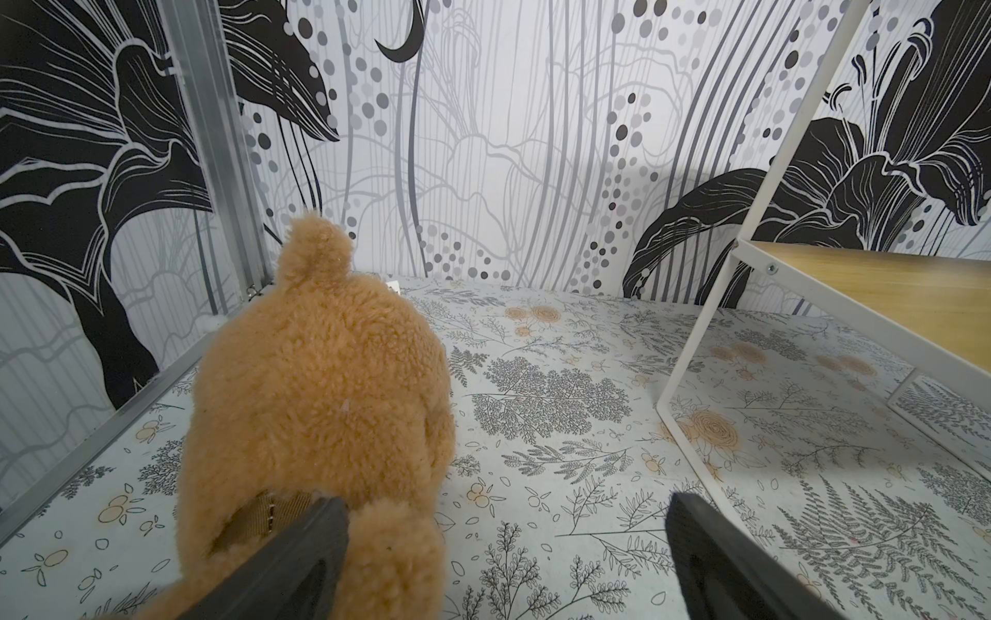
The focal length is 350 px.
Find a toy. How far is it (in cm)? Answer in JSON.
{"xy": [321, 390], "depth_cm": 14.9}
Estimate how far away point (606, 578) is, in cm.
21.5
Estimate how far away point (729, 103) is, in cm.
42.4
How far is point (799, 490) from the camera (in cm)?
28.7
